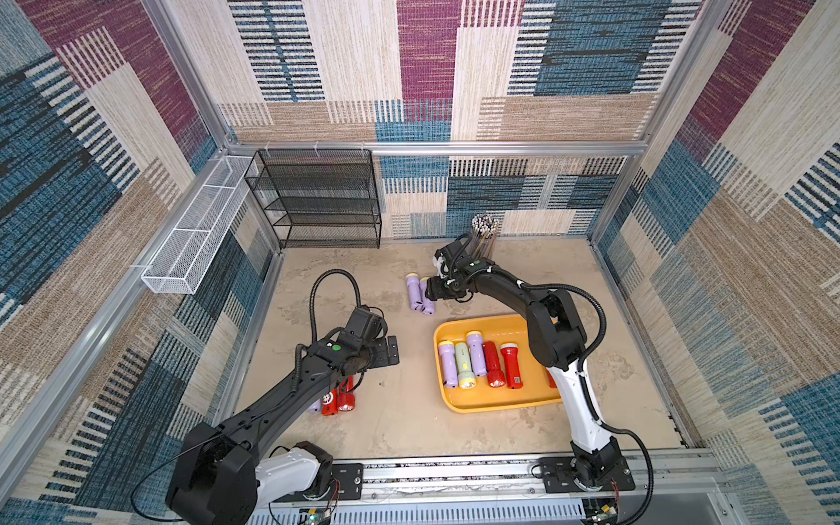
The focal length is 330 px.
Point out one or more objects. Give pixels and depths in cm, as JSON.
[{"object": "black mesh shelf rack", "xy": [311, 195], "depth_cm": 111.0}]
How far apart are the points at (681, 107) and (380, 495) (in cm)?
118.6
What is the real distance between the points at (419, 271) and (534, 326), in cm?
57.7
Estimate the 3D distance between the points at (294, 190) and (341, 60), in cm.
44.3
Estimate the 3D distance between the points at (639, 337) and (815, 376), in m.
0.46
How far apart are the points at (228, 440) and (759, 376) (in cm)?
94.4
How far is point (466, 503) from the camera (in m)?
0.73
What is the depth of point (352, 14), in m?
0.72
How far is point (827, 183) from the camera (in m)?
0.54
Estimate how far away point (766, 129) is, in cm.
62.7
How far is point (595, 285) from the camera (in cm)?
110.8
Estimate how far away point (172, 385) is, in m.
0.75
